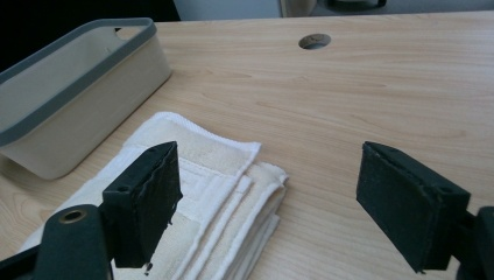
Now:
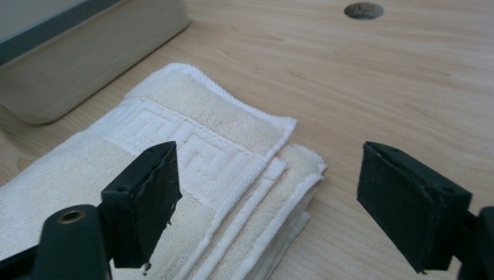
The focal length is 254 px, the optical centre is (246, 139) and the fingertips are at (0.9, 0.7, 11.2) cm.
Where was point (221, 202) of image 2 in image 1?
[204, 216]
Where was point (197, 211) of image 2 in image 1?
[187, 226]
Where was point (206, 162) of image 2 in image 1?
[191, 187]
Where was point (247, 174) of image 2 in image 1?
[222, 191]
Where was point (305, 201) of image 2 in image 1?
[272, 206]
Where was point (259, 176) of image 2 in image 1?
[232, 192]
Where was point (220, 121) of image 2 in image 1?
[199, 154]
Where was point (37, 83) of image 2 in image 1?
[51, 145]
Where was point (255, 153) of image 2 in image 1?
[227, 174]
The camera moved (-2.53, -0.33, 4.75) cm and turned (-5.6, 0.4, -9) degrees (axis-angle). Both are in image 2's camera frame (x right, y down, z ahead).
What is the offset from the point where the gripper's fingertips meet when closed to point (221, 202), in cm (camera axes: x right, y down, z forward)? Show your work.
Match in image 1: (204, 216)
Lens distortion: small
With the camera's turn undone = (204, 216) rotated by (5.6, -0.4, 9) degrees = (194, 182)
Disparity in x = 194 - 221 = -27 px
Pixels from centre = 194 - 246 = -52 px
Depth = (focal length · move right - pixels from centre · move ahead) / disparity = (254 · (-2.53) - (-52) · 4.75) / (-27) = (-642.62 - (-247)) / (-27) = -395.62 / (-27) = 14.7 cm
Right of the camera = (x - centre x) · depth / focal length = (221 - 246) · 14.7 / 254 = -1.4 cm
Down from the camera = (y - centre y) · depth / focal length = (202 - 139) · 14.7 / 254 = 3.6 cm
Offset = (right, down, depth) - fingertips = (-1.4, 3.6, 14.7) - (0.9, 0.7, 11.2) = (-2.3, 2.9, 3.5) cm
Between the fingers? no
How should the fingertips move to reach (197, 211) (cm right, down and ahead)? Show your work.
Match in image 1: (187, 226)
Lens distortion: small
With the camera's turn undone = (187, 226) rotated by (5.6, -0.4, 9) degrees = (176, 189)
Disparity in y = 189 - 211 = -22 px
Pixels from centre = 189 - 139 = 50 px
Depth = (focal length · move down - pixels from centre · move ahead) / disparity = (254 · (-0.33) - 50 · 4.75) / (-22) = (-83.82 - 237.5) / (-22) = -321.32 / (-22) = 14.6 cm
Right of the camera = (x - centre x) · depth / focal length = (197 - 246) · 14.6 / 254 = -2.8 cm
Down from the camera = (y - centre y) · depth / focal length = (211 - 139) · 14.6 / 254 = 4.1 cm
Offset = (right, down, depth) - fingertips = (-2.8, 4.1, 14.6) - (0.9, 0.7, 11.2) = (-3.7, 3.4, 3.4) cm
Between the fingers? no
